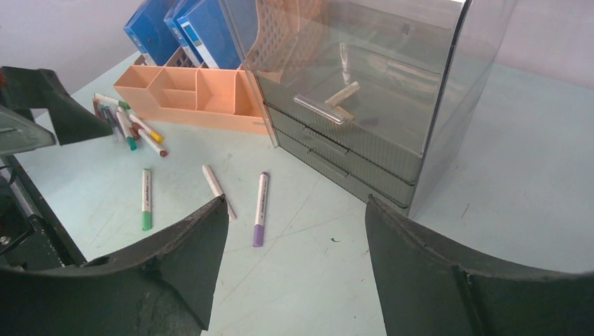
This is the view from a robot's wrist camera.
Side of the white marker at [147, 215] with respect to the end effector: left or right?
Left
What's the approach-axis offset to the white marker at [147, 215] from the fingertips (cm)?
Approximately 16.4 centimetres
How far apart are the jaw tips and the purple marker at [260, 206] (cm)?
Approximately 30.9 centimetres
